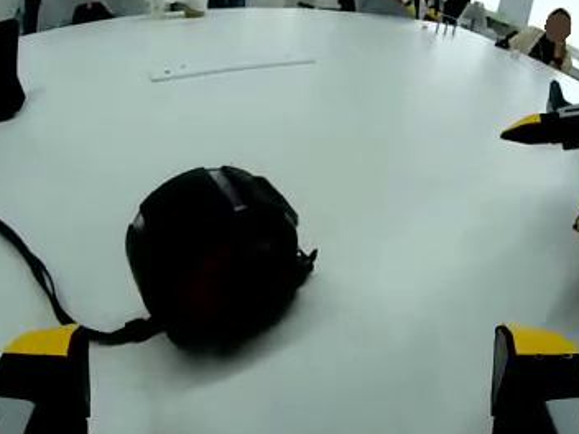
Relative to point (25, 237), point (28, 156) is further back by 76 mm.
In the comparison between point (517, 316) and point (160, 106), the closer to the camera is point (517, 316).
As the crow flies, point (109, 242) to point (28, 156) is 179 mm.
